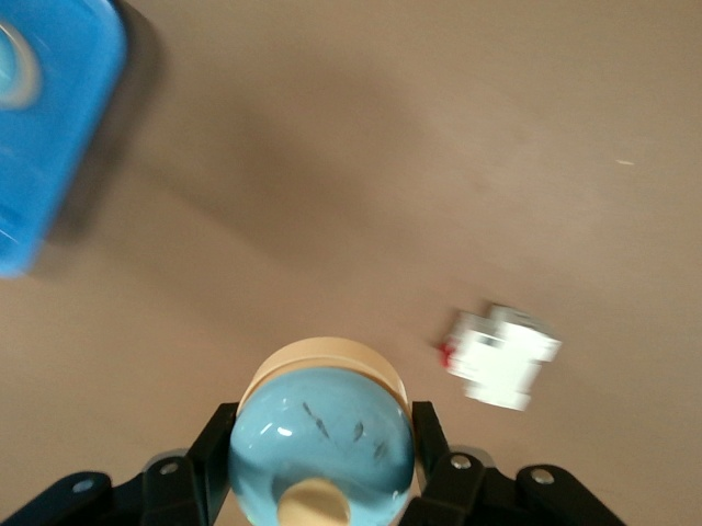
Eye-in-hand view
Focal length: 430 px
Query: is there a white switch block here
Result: Yes
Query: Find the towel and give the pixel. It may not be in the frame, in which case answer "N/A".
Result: N/A
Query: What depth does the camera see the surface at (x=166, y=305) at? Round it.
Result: 40 cm
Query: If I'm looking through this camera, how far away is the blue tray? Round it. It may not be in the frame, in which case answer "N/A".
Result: 35 cm
